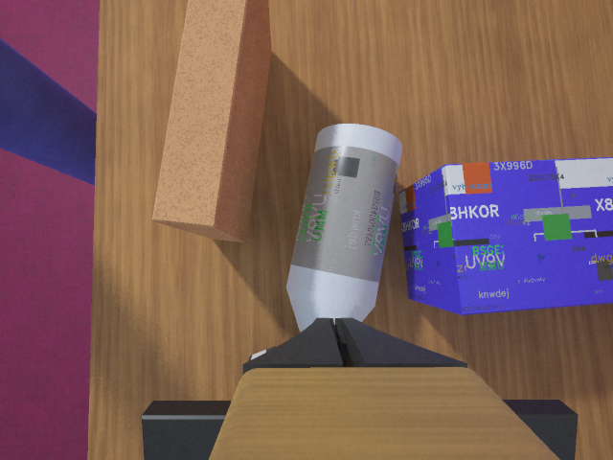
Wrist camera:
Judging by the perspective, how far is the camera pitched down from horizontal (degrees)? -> 83
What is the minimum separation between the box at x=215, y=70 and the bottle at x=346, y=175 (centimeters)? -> 4
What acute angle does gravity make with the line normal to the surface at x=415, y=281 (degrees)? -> 90
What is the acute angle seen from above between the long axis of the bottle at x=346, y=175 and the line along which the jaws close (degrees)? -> 78
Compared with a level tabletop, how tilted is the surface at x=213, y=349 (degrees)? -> 0
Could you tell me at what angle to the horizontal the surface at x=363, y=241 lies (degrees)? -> 18
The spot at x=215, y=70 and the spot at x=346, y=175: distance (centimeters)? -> 9
